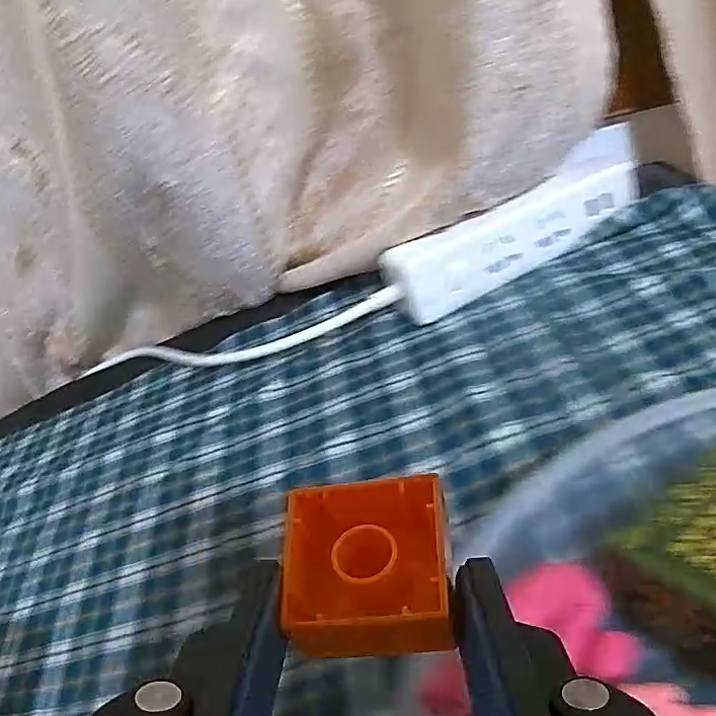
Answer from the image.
If the photo were read like a map with north at the top, which of the orange toy brick at [365, 550] or the white power strip at [438, 270] would be further north?
the white power strip
If someone denied that the orange toy brick at [365, 550] is nearer the camera than the white power strip at [438, 270], would they be wrong or right?
wrong
Which fits the blank to make this false, closer to or farther from: 'the orange toy brick at [365, 550] is ___ the camera than the white power strip at [438, 270]'?
farther from
